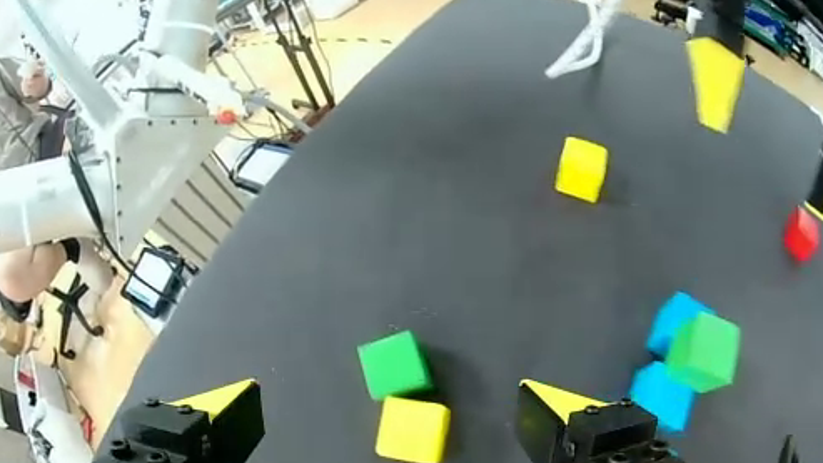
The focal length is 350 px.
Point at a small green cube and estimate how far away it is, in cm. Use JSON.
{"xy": [393, 361], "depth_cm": 17.7}
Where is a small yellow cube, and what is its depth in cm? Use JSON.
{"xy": [581, 166], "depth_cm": 21.2}
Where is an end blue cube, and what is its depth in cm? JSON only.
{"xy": [666, 398], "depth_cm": 13.4}
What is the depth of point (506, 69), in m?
0.33
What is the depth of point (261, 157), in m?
0.99
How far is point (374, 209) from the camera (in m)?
0.27
